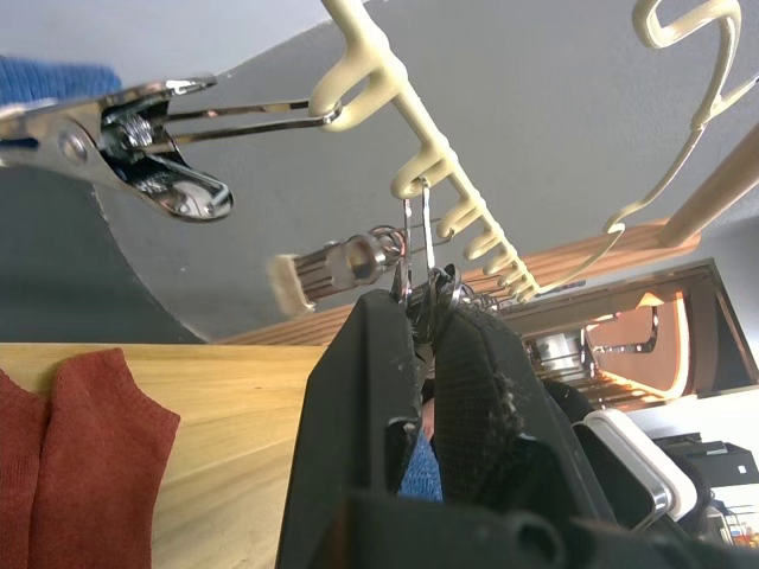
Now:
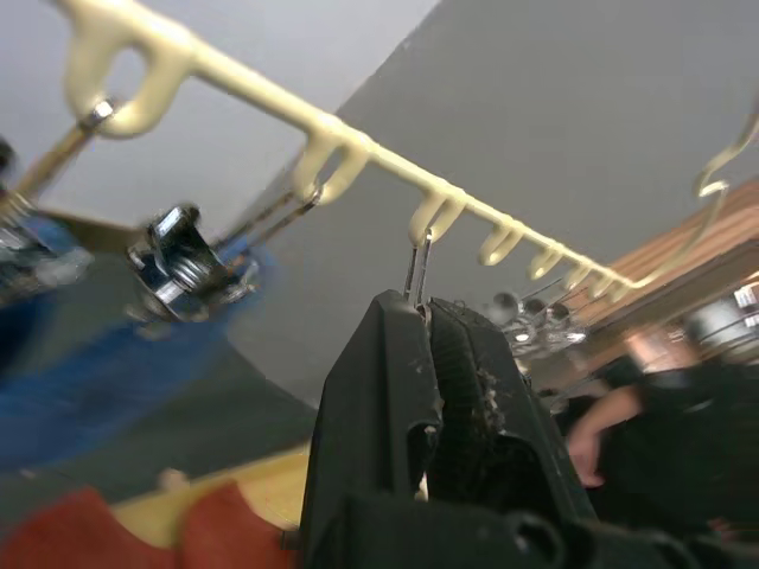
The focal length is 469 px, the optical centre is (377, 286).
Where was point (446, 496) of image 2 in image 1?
on the gripper
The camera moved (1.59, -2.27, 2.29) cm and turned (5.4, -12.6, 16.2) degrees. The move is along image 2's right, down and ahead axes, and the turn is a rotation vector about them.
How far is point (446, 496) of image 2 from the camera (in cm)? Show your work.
In image 1: it moves with the camera, so can't triangulate
Depth ≈ 6.8 cm
